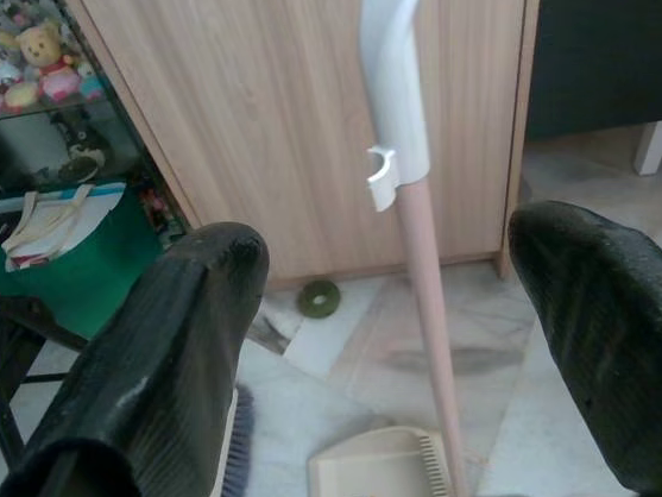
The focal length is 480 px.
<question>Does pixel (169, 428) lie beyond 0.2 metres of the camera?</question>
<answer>no</answer>
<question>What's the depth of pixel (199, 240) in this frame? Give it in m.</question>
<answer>0.083 metres from the camera.</answer>
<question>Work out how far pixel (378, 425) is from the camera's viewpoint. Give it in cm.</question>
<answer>Somewhere near 83.8 centimetres.</answer>
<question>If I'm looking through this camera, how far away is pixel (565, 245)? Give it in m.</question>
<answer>Depth: 0.081 metres.</answer>
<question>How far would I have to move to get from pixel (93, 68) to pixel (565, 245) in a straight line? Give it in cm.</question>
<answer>Approximately 109.7 centimetres.</answer>
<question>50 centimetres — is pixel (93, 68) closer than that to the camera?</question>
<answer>no</answer>
